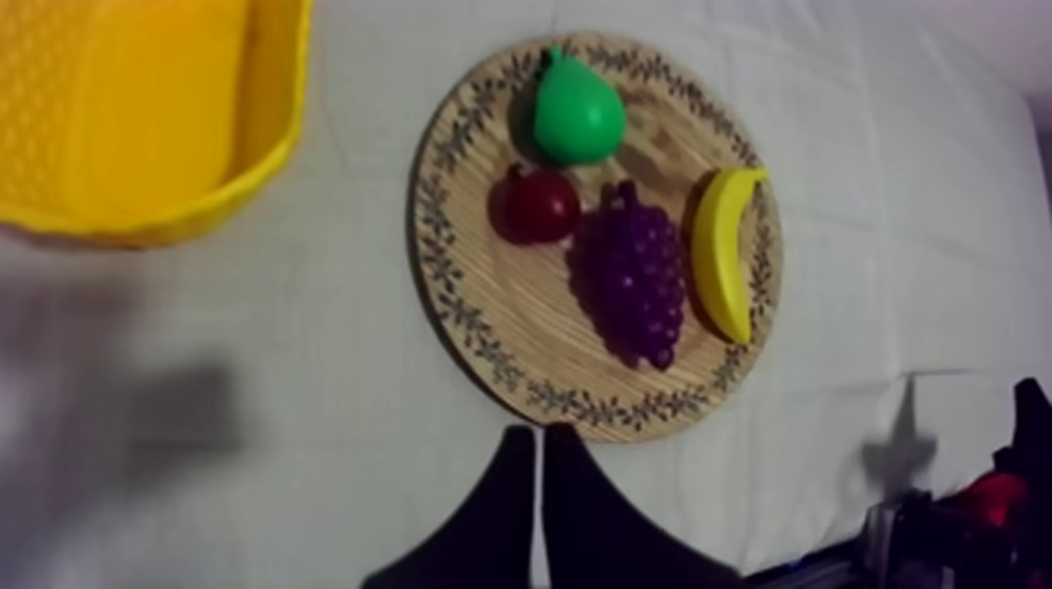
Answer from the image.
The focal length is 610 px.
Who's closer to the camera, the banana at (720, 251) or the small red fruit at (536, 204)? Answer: small red fruit
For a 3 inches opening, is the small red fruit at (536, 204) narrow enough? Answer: Yep.
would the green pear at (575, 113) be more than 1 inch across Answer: Yep.
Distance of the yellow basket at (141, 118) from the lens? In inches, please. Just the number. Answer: 13.1
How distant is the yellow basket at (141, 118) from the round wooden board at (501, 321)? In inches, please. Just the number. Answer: 11.3
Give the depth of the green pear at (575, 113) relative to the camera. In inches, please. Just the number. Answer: 15.5
